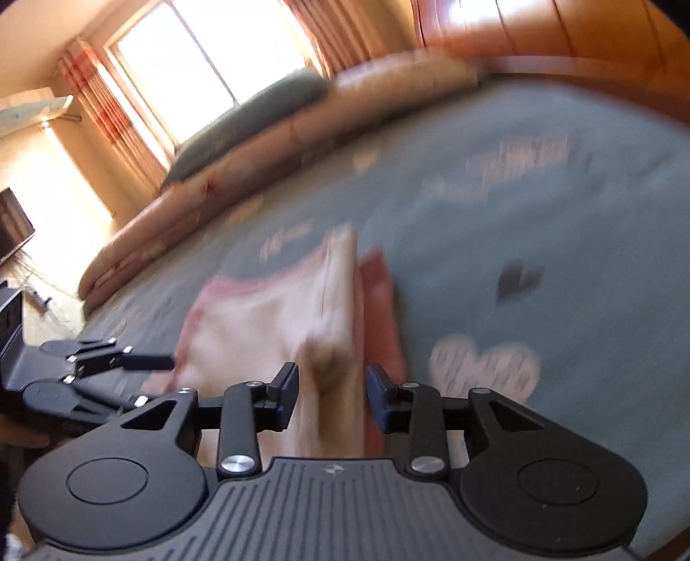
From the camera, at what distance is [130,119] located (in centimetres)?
196.1

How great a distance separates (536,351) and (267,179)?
0.920m

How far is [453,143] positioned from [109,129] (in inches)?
112.38

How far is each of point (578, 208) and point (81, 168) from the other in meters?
3.155

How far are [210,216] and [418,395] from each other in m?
1.061

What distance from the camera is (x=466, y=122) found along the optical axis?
0.545 m

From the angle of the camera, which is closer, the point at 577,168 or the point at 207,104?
the point at 577,168

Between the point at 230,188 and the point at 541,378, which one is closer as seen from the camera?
the point at 541,378

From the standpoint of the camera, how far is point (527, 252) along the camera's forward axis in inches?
9.24

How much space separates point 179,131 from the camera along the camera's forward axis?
2.284 meters

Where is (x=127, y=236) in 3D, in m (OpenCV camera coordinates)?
(-0.833, -0.238, 1.082)

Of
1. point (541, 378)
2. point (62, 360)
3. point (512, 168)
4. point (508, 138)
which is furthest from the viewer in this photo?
point (508, 138)

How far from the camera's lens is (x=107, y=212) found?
7.146ft

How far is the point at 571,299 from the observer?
18.1cm

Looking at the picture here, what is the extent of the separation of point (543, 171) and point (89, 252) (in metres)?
2.647

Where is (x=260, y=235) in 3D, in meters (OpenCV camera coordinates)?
(-0.146, -0.119, 0.621)

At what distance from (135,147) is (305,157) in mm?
2159

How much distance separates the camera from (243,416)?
7.5cm

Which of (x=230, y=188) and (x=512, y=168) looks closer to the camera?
(x=512, y=168)

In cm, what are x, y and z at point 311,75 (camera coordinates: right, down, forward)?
(-7.1, -67.8, 81.7)

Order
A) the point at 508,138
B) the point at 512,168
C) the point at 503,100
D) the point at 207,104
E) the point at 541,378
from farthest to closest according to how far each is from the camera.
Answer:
the point at 207,104, the point at 503,100, the point at 508,138, the point at 512,168, the point at 541,378

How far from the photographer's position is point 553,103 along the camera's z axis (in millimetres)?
425

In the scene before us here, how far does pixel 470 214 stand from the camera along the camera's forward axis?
320mm
